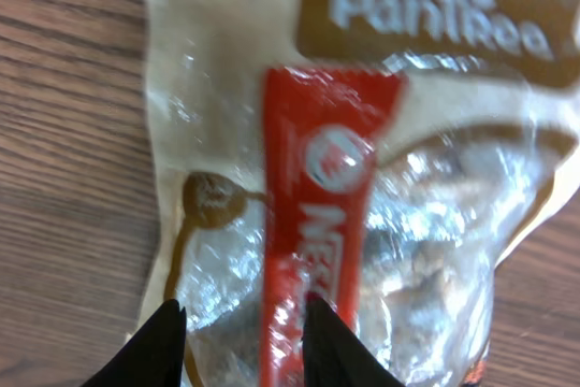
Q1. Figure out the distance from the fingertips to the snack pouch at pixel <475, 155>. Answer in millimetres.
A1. 79

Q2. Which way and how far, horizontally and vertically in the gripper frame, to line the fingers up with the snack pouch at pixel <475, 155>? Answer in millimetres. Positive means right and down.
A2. 65, -40

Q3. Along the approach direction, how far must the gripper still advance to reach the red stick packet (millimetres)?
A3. 17

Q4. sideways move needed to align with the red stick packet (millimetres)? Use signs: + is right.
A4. 23

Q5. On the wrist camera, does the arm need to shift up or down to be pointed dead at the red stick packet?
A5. up

